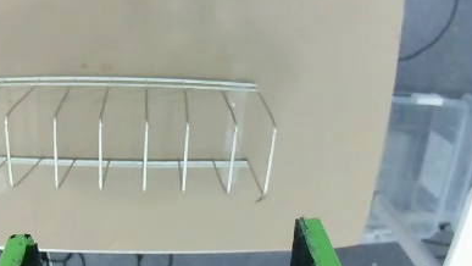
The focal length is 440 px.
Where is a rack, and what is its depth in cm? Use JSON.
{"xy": [154, 125], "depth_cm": 45.8}
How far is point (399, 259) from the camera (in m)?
1.630
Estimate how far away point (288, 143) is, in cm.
46.7
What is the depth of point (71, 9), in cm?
41.4
